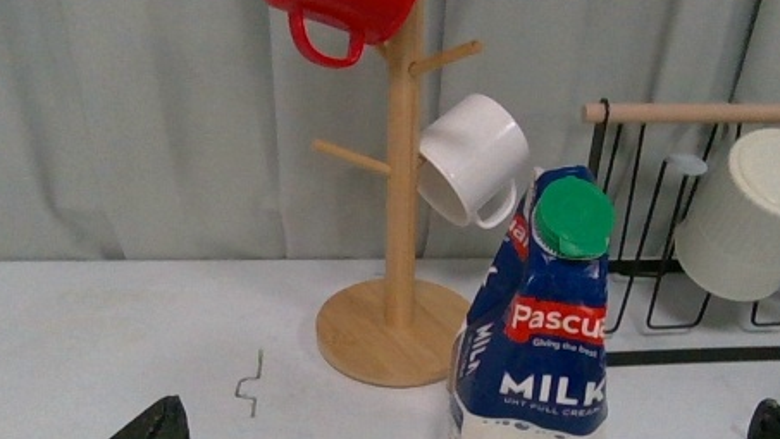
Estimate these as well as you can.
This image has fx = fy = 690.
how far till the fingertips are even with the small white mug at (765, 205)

About 29.1 centimeters.

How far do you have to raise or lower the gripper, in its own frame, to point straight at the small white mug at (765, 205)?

10.6 centimeters down.

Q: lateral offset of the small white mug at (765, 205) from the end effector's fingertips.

21.4 centimeters to the right.

